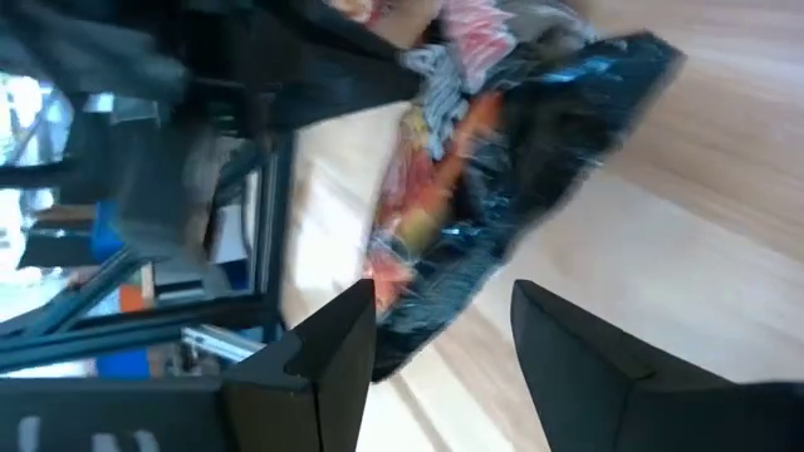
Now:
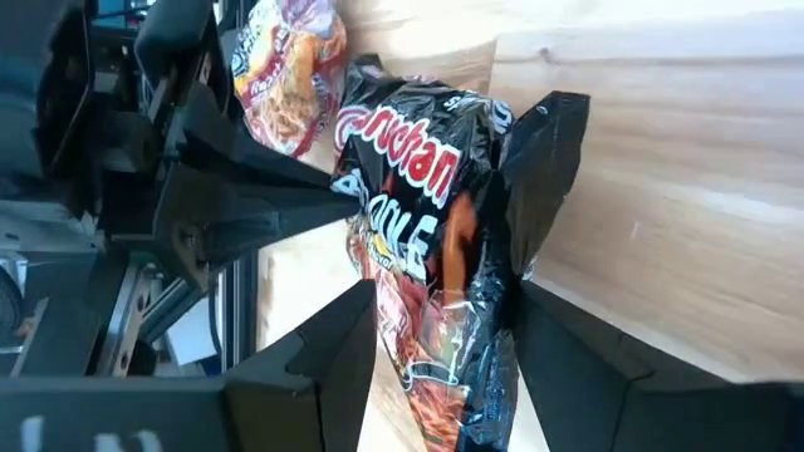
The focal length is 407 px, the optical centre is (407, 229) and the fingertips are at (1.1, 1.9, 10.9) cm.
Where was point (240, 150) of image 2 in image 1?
[315, 11]
